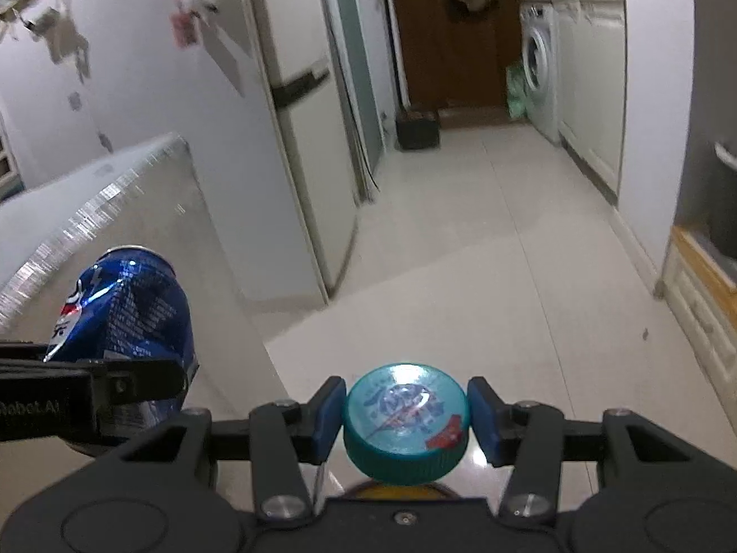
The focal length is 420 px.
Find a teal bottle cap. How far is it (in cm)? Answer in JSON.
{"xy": [405, 419], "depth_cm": 11.9}
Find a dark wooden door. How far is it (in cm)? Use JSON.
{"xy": [446, 7], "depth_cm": 247.2}
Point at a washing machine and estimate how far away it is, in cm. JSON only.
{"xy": [538, 57], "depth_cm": 206.4}
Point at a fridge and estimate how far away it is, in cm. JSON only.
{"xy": [300, 79], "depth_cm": 109.8}
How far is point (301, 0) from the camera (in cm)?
105.7
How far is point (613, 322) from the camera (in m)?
1.14
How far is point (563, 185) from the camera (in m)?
1.86
